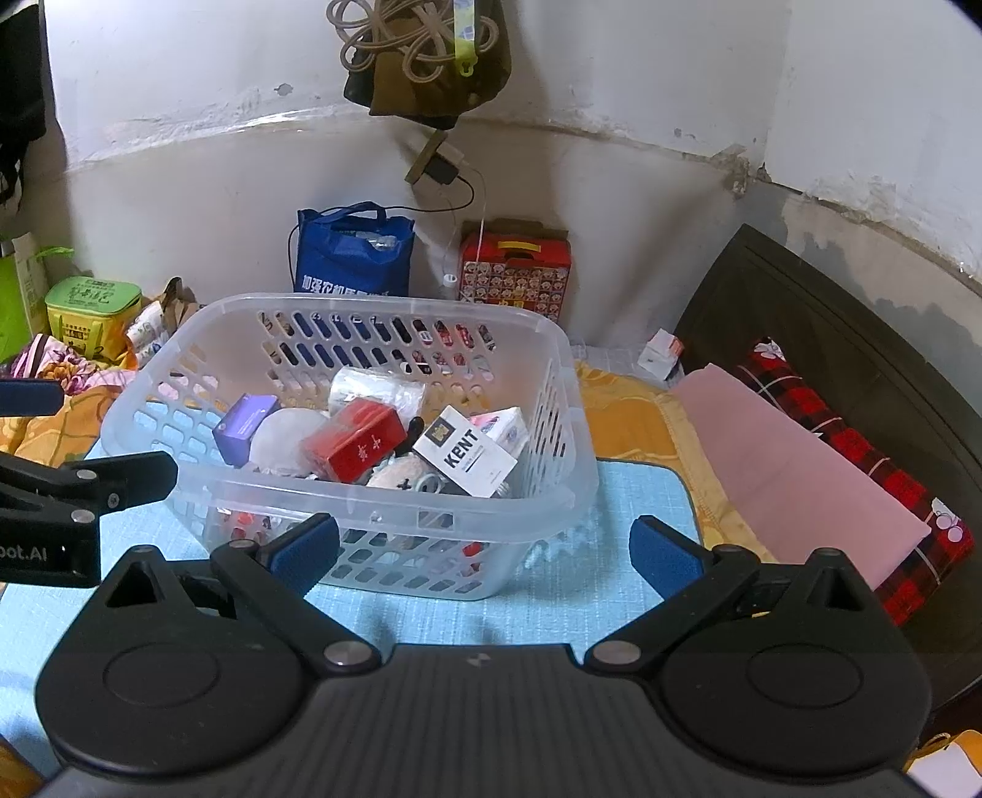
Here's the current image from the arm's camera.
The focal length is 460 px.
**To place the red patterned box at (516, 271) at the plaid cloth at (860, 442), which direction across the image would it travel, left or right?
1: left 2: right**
2

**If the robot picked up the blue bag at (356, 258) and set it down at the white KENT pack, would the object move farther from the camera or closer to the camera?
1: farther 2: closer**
2

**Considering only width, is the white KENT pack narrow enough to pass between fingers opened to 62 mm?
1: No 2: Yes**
2

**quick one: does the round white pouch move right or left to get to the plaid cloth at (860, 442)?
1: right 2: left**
1

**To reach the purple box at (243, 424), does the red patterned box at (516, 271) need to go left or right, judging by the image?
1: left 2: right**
1

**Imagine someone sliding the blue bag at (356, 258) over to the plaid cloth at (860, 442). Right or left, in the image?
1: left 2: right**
2

